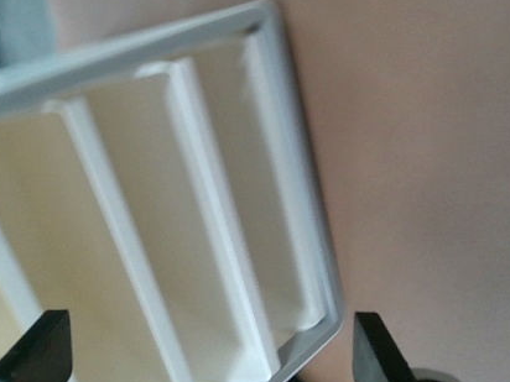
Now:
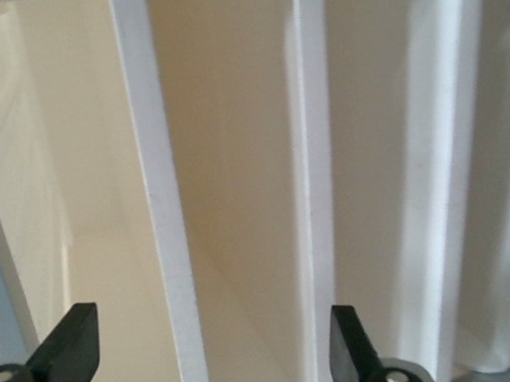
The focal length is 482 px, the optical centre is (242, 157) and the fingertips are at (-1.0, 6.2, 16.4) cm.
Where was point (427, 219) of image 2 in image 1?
[219, 233]
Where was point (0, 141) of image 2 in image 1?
out of view
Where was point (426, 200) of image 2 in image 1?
[214, 221]
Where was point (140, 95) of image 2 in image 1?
out of view
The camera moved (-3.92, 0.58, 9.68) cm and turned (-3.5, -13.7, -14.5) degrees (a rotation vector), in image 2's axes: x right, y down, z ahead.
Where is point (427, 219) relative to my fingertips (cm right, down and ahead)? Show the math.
Match in image 1: (219, 233)
Lens distortion: small
Without the rotation = (219, 233) rotated by (3.5, 13.7, 14.5) degrees = (319, 210)
Shift in x = 319 - 427 = -108 px
Pixels from centre = 319 - 242 = 77 px
Depth = (focal length × move right - pixels from centre × move ahead) / shift = (482 × (-3.92) - 77 × 9.68) / (-108) = (-1889.44 - 745.36) / (-108) = -2634.8 / (-108) = 24.4 cm
Right of the camera = (x - centre x) × depth / focal length = (427 - 242) × 24.4 / 482 = 9.4 cm
Down from the camera = (y - centre y) × depth / focal length = (219 - 157) × 24.4 / 482 = 3.1 cm
Offset = (right, down, depth) - fingertips = (9.4, 3.1, 24.4) - (-1.0, 6.2, 16.4) = (10.4, -3.1, 8.0) cm
Between the fingers? no
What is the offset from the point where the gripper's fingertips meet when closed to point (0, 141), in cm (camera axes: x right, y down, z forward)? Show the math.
Match in image 1: out of view, so can't triangulate
Depth ≈ 22.3 cm
Right of the camera = (x - centre x) × depth / focal length = (0 - 242) × 22.3 / 482 = -11.2 cm
Down from the camera = (y - centre y) × depth / focal length = (141 - 157) × 22.3 / 482 = -0.7 cm
Offset = (right, down, depth) - fingertips = (-11.2, -0.7, 22.3) - (-1.0, 6.2, 16.4) = (-10.2, -6.9, 5.9) cm
Between the fingers? no
